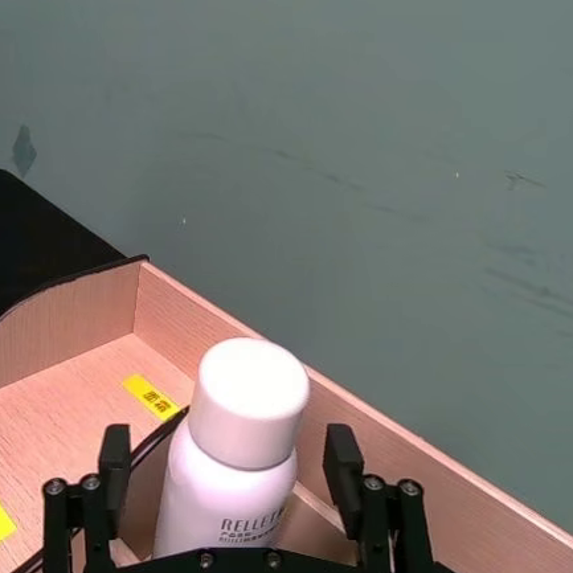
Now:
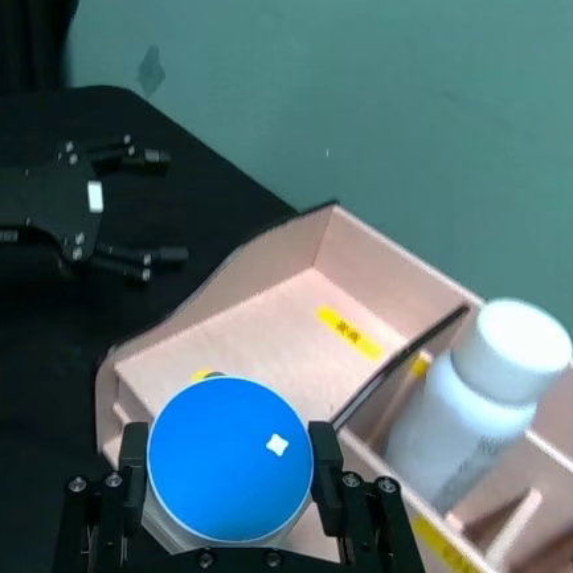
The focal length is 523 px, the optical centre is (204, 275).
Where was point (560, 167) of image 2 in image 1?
[387, 216]
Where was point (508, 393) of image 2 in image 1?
[243, 456]
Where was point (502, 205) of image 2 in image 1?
[343, 260]
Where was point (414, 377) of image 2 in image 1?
hidden
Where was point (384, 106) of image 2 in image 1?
[228, 169]
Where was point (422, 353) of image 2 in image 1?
hidden
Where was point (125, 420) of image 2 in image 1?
out of view
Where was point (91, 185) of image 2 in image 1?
out of view
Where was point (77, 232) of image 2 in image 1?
out of view
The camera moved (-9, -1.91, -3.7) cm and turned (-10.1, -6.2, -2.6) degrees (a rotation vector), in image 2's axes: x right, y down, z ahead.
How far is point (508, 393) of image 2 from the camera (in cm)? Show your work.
Same point in image 1: (243, 456)
Lens distortion: small
Without the rotation = (243, 456) rotated by (10.1, 6.2, 2.6) degrees = (292, 362)
Shift in x = 292 - 508 = -216 px
Pixels from centre = 292 - 204 = 88 px
Depth = (focal length * move right - pixels from centre * move ahead) / shift = (523 * (-9) - 88 * (-3.7)) / (-216) = (-4707 - (-325.6)) / (-216) = -4381.4 / (-216) = 20.3 cm
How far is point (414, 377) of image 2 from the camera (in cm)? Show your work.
Same point in image 1: hidden, so can't triangulate
Depth by eye: about 28.0 cm
